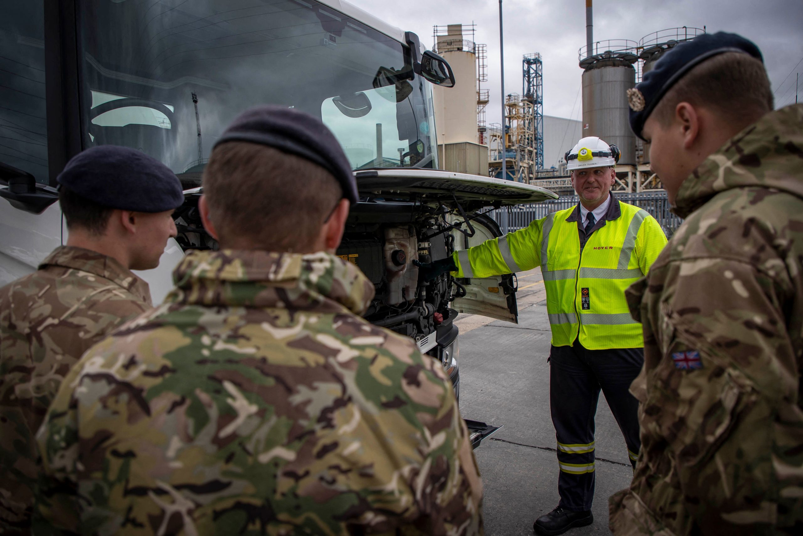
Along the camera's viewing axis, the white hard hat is 9.8 ft out.
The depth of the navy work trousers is 9.6 ft.
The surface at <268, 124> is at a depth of 4.3 ft.
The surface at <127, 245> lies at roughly 5.9 ft from the camera.
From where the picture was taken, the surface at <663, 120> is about 5.4 ft away.
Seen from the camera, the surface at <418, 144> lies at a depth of 11.6 ft.
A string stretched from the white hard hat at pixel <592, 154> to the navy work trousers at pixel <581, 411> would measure 4.0 ft.
